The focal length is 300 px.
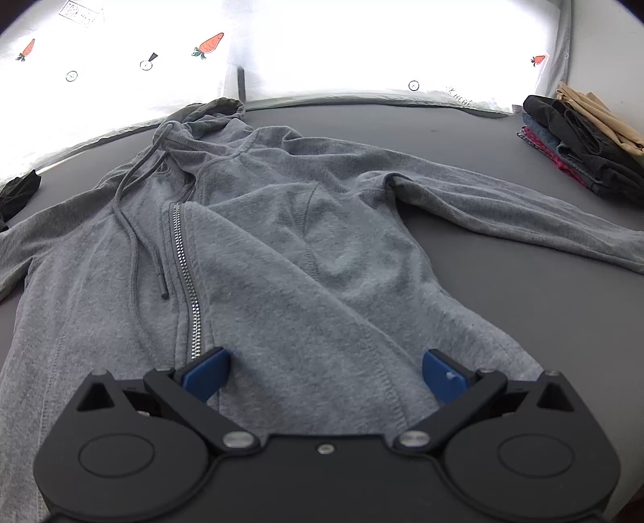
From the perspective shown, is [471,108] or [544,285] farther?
[471,108]

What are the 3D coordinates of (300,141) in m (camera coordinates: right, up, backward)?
(-0.030, 0.150, -0.301)

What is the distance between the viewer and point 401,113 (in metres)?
0.516

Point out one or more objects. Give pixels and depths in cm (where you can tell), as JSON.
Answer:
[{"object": "carrot-print curtain", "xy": [121, 60]}, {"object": "dark grey table", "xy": [523, 306], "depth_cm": 17.7}, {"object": "grey zip-up hoodie", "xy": [290, 250]}]

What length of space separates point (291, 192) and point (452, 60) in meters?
0.612

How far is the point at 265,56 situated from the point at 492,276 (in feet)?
1.772

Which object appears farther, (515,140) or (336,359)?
(515,140)

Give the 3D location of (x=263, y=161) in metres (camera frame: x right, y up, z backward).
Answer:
(-0.067, 0.121, -0.286)

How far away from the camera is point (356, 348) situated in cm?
13.2

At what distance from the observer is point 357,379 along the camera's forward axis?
4.80 inches

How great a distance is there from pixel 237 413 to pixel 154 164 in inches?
11.67

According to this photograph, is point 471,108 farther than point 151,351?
Yes

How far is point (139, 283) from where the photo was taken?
16.9cm

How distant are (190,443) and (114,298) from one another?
0.154 meters

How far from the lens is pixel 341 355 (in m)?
0.130

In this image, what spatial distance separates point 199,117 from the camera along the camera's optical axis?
0.412m

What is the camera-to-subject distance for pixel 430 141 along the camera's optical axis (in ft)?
1.314

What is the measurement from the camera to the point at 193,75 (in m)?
0.432
